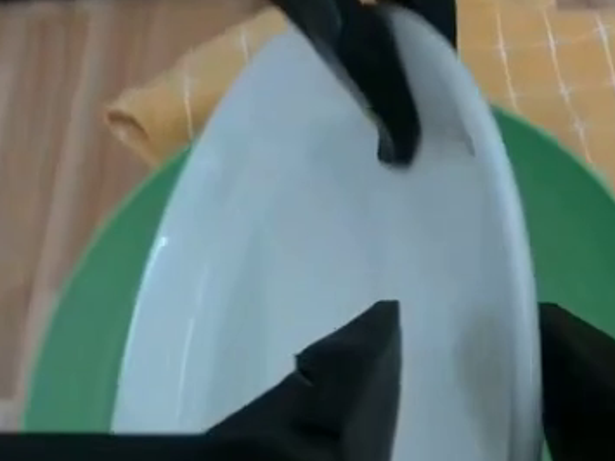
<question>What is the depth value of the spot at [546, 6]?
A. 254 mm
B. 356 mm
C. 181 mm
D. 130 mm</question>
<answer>B.</answer>
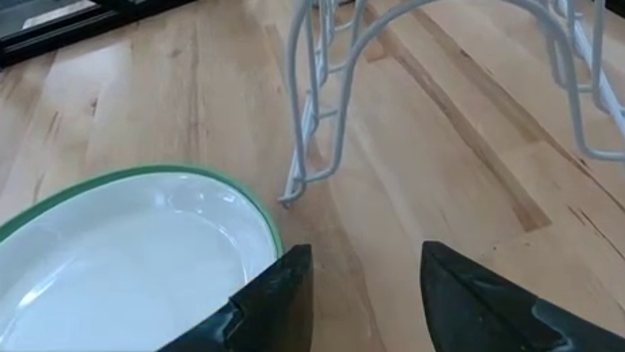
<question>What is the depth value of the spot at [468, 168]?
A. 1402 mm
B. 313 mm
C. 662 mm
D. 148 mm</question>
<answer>B.</answer>
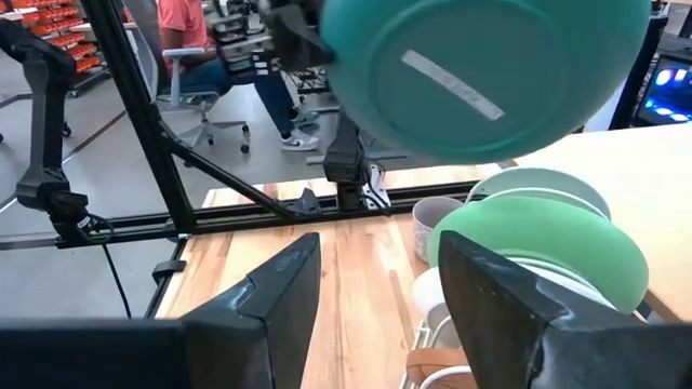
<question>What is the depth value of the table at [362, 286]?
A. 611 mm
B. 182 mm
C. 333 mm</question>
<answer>A.</answer>
